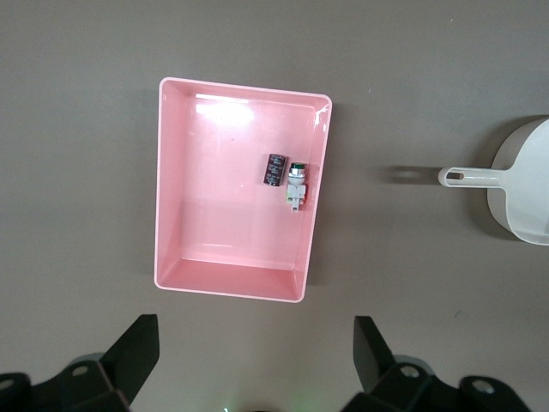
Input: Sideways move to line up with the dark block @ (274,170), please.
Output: Right: 0.2 inches.
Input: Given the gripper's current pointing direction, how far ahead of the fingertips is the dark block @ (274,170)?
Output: 16.5 inches.
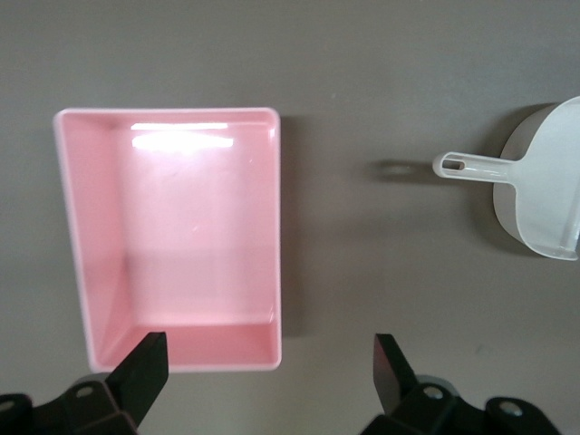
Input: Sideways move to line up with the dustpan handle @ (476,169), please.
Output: Right: 9.3 inches.
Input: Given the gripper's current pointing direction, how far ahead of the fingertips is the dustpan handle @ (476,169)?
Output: 11.0 inches.
